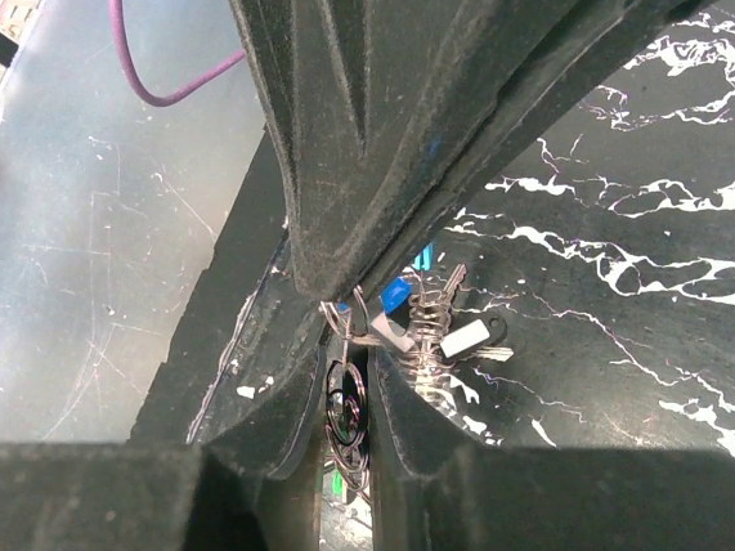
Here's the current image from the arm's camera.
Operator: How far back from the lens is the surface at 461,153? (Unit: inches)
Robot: 3.3 in
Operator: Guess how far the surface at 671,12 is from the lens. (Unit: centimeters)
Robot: 7.5 cm
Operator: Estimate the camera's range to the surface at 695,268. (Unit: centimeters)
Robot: 28.9 cm
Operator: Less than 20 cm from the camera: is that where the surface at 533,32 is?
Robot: yes
